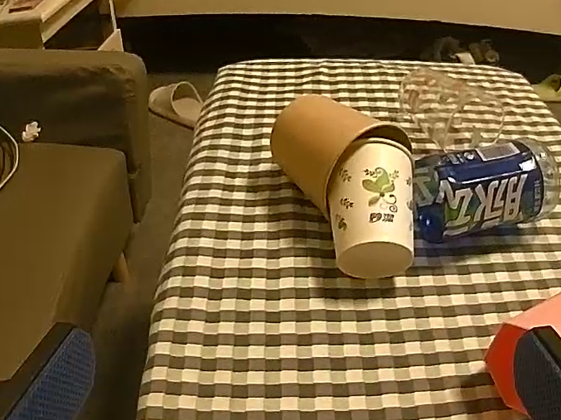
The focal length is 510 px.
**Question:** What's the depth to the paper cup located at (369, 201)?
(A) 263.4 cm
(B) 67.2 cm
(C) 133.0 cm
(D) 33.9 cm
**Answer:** (D) 33.9 cm

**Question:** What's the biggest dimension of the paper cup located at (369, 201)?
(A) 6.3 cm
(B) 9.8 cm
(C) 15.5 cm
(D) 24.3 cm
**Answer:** (B) 9.8 cm

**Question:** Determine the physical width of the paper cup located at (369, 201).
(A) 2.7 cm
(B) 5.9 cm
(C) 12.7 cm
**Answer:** (B) 5.9 cm

